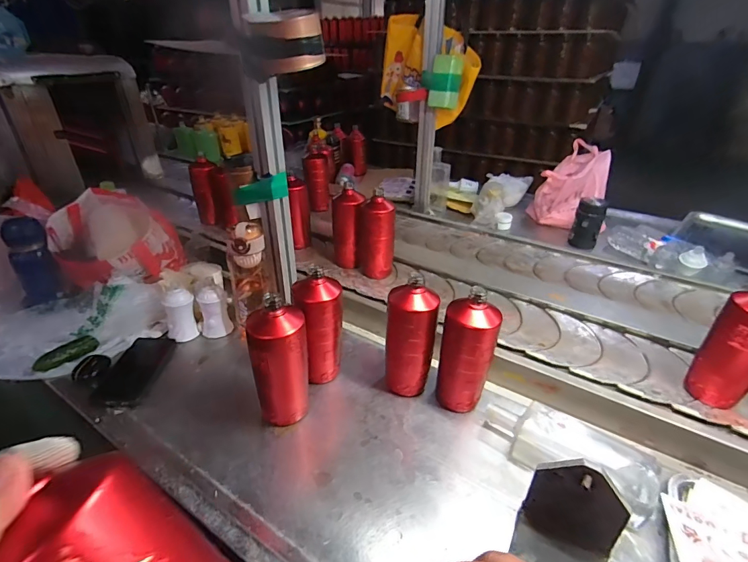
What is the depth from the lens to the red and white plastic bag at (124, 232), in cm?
85.3
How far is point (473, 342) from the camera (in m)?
0.577
